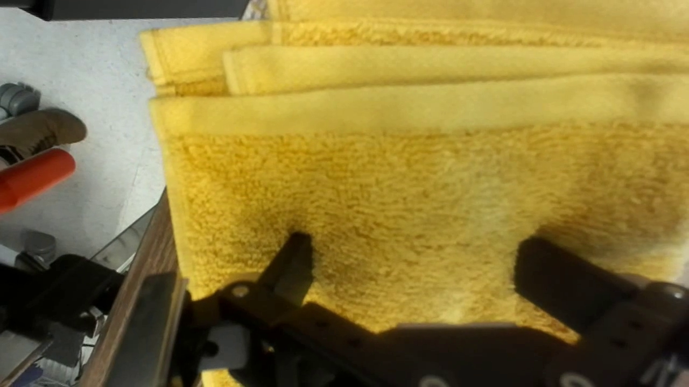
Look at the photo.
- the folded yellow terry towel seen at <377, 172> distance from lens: 12.8 centimeters
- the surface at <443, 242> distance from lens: 13.7 centimeters
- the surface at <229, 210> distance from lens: 13.4 centimeters
